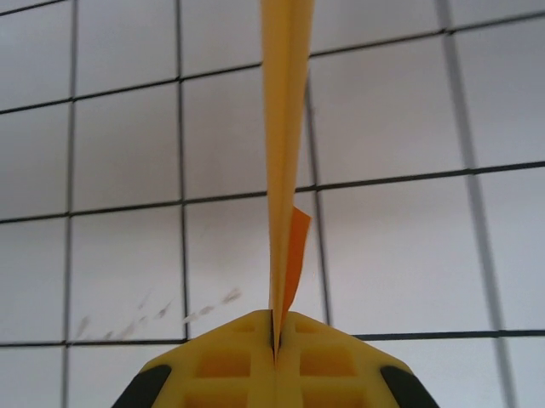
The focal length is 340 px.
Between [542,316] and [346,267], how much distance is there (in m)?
0.12

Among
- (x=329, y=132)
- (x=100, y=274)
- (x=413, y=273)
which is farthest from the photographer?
(x=100, y=274)

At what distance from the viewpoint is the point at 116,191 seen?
26.5cm

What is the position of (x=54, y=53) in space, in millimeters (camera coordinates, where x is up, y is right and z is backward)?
(137, -193, -298)

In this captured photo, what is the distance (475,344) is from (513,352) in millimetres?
20

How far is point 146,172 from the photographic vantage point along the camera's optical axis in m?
0.26

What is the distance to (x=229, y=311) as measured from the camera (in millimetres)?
233

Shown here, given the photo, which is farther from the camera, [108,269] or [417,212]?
[108,269]

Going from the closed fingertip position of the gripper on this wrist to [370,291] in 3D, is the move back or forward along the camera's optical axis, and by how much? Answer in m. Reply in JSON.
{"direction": "forward", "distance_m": 0.123}

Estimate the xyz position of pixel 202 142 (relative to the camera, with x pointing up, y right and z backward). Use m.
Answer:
(0.048, -0.052, -0.256)

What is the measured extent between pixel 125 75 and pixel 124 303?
0.608 ft

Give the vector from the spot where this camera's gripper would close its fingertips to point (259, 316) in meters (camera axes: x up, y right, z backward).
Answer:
(0.006, -0.004, 0.009)

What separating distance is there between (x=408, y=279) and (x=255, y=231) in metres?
0.10

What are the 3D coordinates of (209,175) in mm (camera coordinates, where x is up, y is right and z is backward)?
(23, -45, -251)

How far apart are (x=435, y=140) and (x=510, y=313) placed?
0.12m

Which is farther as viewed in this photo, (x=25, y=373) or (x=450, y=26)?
(x=25, y=373)

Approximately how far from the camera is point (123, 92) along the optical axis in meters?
0.28

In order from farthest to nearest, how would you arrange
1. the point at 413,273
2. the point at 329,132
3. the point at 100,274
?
the point at 100,274, the point at 329,132, the point at 413,273

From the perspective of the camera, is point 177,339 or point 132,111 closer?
point 177,339

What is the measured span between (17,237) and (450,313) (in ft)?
1.09

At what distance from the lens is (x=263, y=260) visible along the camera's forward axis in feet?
0.77

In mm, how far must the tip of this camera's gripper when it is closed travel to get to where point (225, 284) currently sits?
149

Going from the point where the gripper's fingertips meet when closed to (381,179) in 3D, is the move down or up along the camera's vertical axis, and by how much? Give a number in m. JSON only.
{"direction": "up", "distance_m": 0.052}

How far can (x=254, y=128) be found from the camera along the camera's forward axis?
250mm

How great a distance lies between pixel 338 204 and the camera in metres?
0.23

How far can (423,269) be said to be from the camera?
212mm

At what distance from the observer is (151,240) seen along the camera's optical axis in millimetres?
253
